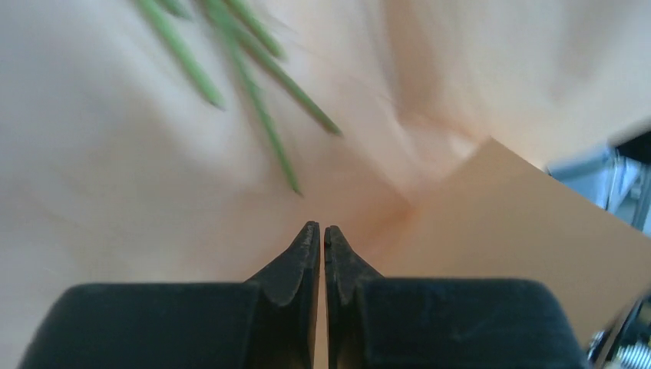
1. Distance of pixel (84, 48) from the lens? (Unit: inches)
Estimated at 4.6in.
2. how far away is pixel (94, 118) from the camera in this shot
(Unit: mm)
About 124mm.
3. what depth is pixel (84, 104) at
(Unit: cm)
Roughly 12.1cm from the viewpoint.
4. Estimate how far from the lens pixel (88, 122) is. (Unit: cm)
Somewhere near 12.3cm.
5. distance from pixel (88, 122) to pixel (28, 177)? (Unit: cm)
Just about 2.8cm.
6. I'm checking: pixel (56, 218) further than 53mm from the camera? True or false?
True
